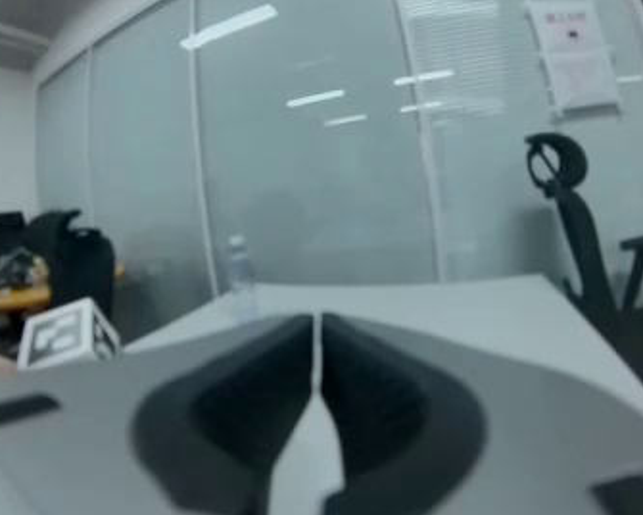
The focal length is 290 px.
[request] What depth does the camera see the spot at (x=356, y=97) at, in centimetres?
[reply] 102.4 centimetres
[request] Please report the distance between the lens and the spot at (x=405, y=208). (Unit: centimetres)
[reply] 109.4 centimetres
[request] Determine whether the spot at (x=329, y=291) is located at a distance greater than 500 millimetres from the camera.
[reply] yes
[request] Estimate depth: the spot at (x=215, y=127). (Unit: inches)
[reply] 49.3 inches
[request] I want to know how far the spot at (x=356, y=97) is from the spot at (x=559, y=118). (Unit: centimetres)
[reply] 81.6 centimetres
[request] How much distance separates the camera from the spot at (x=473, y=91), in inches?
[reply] 34.9 inches
